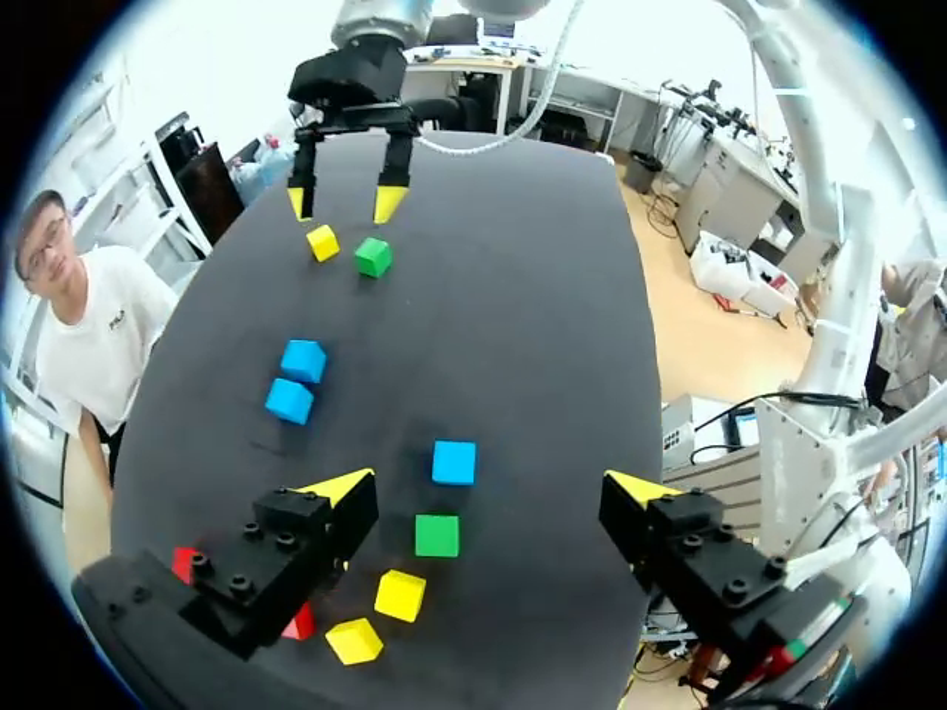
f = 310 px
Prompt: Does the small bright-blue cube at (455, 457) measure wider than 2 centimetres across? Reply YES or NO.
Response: YES

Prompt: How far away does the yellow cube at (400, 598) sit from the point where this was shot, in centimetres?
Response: Estimated at 16.7 centimetres.

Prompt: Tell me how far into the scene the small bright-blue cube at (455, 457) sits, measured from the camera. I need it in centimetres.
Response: Close to 22.0 centimetres.

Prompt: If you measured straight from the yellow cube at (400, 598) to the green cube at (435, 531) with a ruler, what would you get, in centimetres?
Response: I get 6.1 centimetres.

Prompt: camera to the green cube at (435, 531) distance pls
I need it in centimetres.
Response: About 19.4 centimetres.

